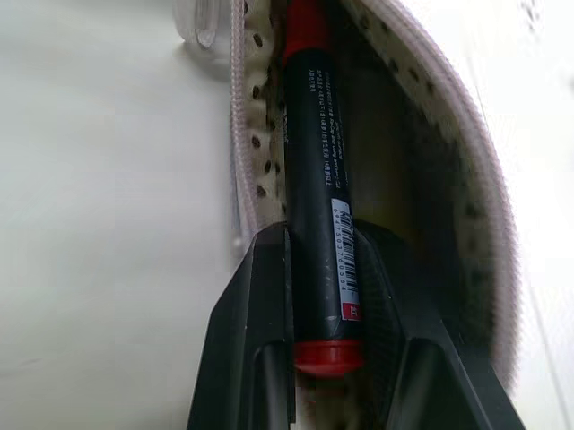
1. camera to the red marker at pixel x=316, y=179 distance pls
approximately 91 mm
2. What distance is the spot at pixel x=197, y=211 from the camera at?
approximately 112 mm
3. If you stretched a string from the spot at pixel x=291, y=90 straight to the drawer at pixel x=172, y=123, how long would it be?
I'd need a view that shows the drawer, and this one doesn't.
